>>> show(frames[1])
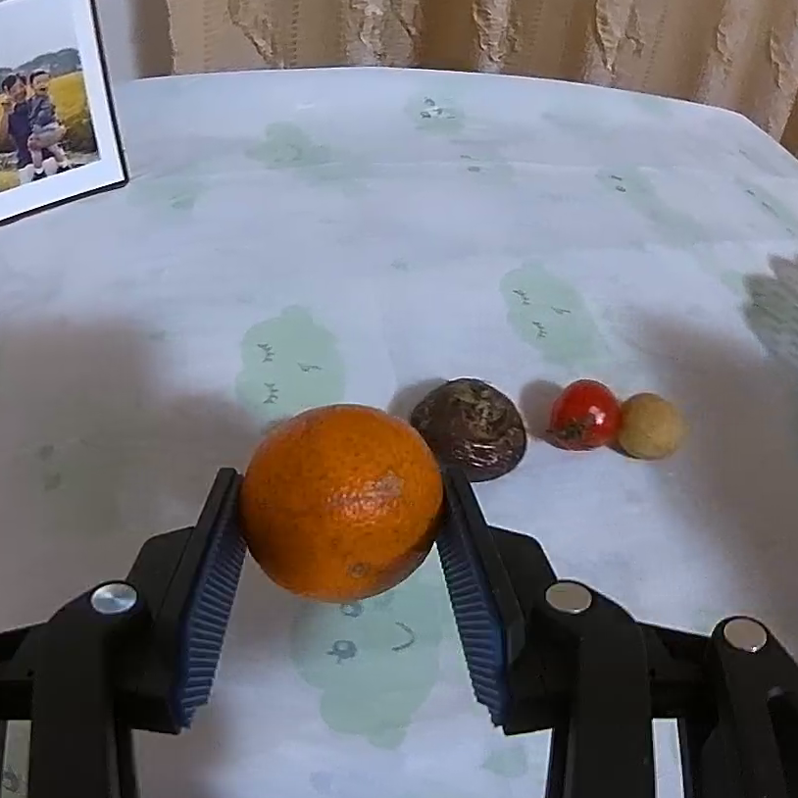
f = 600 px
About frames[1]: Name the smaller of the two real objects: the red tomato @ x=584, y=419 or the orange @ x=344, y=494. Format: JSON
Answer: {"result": "red tomato"}
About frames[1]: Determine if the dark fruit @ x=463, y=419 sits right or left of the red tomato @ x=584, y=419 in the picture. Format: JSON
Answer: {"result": "left"}
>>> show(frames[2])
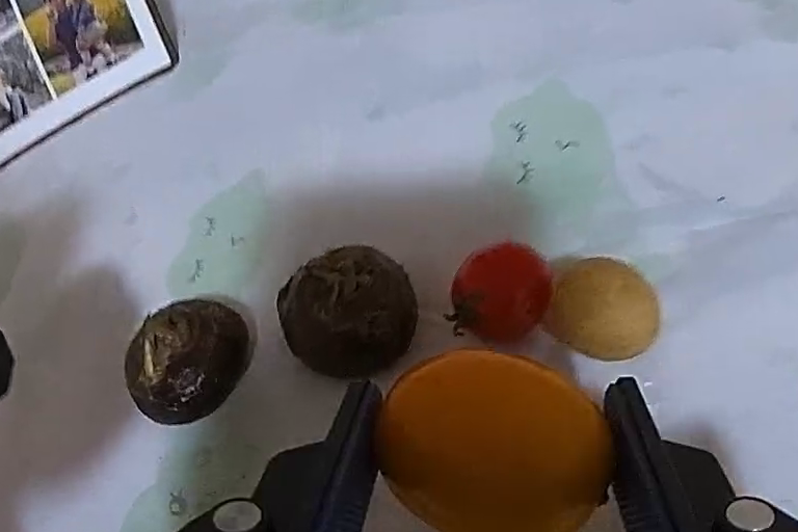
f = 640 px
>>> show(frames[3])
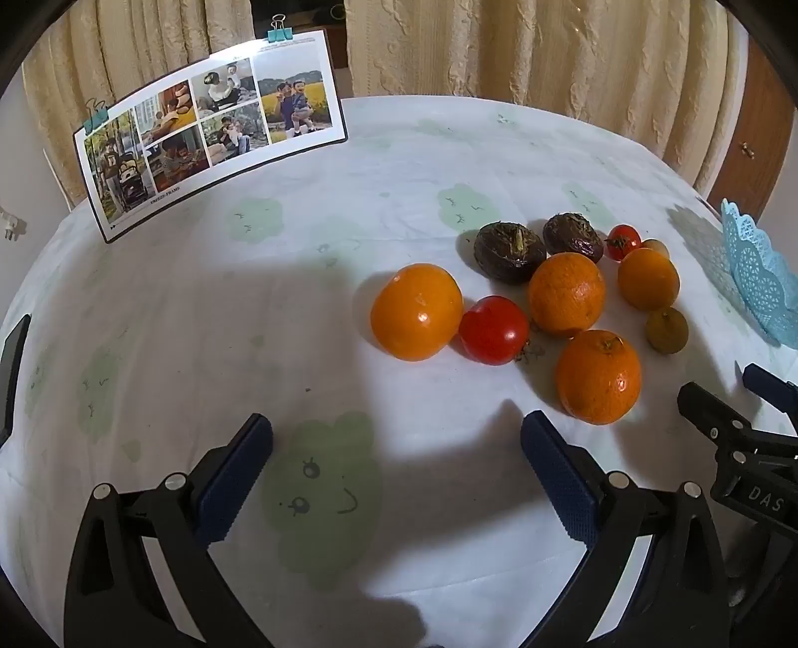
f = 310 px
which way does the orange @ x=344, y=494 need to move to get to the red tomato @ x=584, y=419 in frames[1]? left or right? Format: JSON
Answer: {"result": "right"}
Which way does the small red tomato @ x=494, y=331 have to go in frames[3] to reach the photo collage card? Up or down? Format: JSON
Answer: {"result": "up"}
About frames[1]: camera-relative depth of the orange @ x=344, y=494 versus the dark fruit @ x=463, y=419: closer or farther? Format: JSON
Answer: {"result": "closer"}
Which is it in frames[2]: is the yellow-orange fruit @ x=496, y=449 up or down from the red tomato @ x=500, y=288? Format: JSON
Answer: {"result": "down"}
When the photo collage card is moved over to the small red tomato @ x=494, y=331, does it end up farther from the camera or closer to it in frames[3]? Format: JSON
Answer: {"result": "closer"}
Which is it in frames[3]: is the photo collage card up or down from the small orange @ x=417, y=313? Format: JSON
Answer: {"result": "up"}
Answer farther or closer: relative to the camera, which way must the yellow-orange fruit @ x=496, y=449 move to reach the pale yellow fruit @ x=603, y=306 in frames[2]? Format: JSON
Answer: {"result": "farther"}
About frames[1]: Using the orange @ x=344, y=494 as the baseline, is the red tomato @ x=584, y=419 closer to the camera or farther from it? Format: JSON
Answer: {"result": "farther"}
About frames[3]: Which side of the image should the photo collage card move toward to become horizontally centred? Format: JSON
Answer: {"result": "right"}
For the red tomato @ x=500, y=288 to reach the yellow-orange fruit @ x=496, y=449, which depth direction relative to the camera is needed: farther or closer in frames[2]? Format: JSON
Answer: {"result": "closer"}
